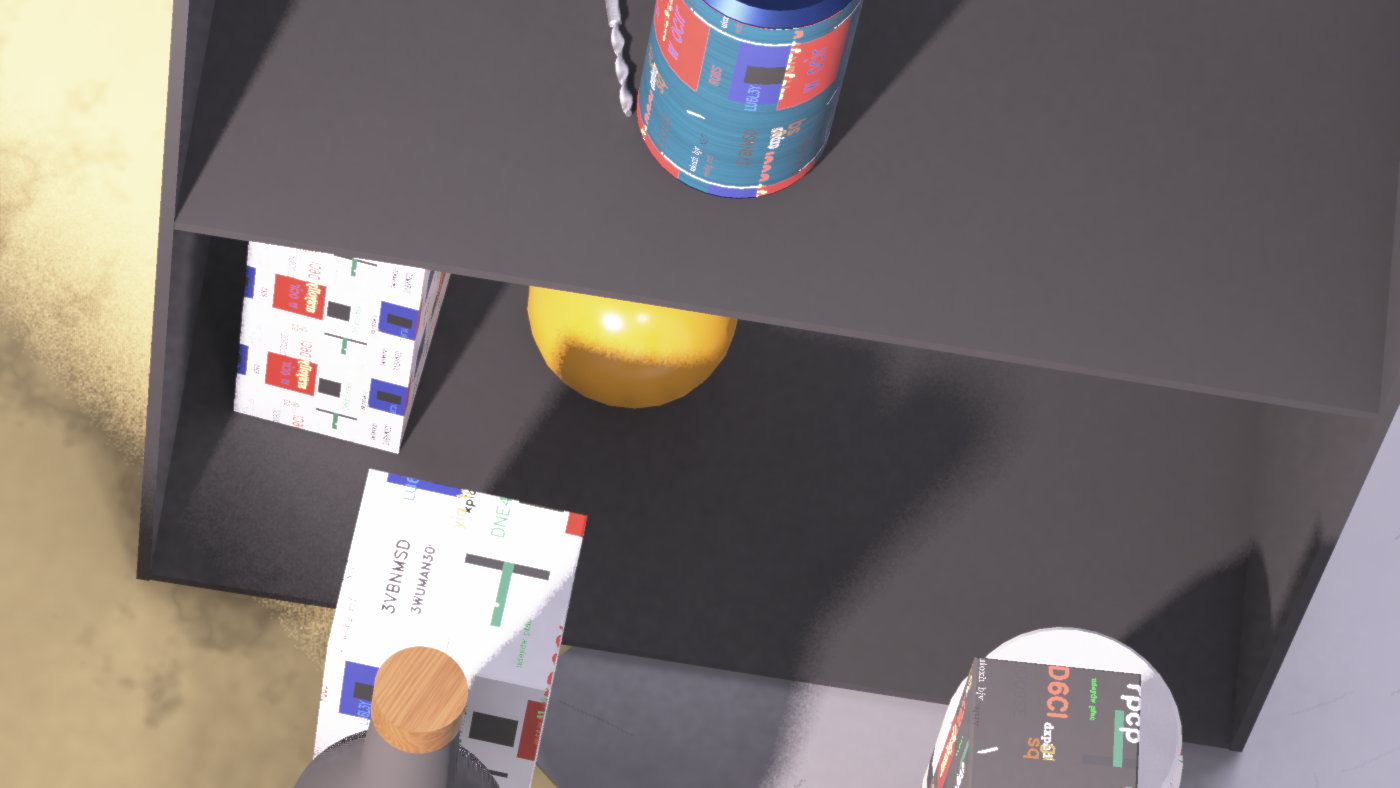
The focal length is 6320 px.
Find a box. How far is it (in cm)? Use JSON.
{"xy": [458, 604], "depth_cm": 214.0}
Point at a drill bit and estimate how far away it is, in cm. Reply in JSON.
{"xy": [618, 51], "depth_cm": 214.3}
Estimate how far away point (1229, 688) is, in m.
2.369
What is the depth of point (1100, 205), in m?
2.141
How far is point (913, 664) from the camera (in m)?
2.359
